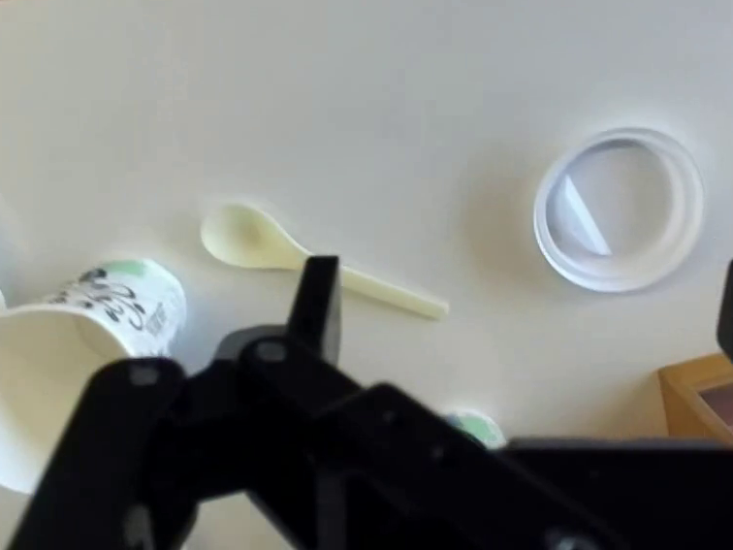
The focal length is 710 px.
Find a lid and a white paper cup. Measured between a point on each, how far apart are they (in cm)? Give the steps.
Lid: at (620, 194), depth ≈ 40.2 cm
White paper cup: at (21, 359), depth ≈ 32.8 cm
Difference in the image plane ≈ 30.9 cm
Depth difference = 40.2 - 32.8 = 7.4 cm
Distance = sqrt(difference in the image plane^2 + depth difference^2) = sqrt(30.9^2 + 7.4^2) = 31.8 cm
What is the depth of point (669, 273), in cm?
41.5
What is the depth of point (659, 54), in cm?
38.7
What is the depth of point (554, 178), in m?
0.388
